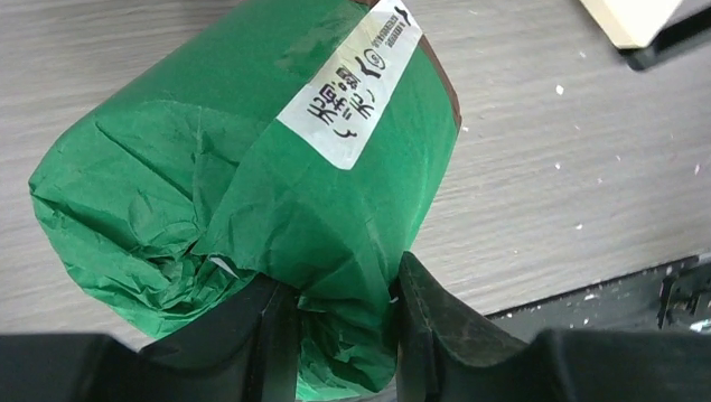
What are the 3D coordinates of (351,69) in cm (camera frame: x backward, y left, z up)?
(-13.3, 0.1, 3.6)

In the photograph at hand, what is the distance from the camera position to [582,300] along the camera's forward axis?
18.11 inches

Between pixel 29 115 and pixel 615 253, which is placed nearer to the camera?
pixel 29 115

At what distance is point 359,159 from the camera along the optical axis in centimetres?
12.0

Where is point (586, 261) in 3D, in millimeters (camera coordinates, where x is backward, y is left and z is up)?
(-443, -211, -55)

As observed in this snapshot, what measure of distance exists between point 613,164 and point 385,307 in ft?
1.184

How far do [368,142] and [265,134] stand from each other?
30mm

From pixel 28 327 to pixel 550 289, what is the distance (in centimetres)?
40.9

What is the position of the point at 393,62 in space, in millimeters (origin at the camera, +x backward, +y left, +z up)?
(-147, -12, 42)

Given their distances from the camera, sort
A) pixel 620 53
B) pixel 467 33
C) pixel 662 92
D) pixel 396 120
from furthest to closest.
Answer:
pixel 662 92, pixel 620 53, pixel 467 33, pixel 396 120

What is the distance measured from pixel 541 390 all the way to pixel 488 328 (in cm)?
4.9

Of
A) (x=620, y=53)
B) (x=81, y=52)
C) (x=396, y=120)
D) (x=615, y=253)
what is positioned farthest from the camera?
(x=615, y=253)

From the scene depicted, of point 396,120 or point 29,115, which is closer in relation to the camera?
point 396,120

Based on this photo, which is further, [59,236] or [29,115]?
[29,115]

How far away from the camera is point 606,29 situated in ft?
1.070

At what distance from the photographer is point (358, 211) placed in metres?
0.113

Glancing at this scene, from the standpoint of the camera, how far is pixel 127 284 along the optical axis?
129 mm

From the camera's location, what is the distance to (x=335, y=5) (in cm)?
15.1

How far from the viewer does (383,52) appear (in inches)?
5.77

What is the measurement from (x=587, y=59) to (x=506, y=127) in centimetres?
7.8

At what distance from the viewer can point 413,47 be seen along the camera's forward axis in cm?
15.9

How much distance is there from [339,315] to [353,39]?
7.9cm

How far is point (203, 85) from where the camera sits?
11.1cm
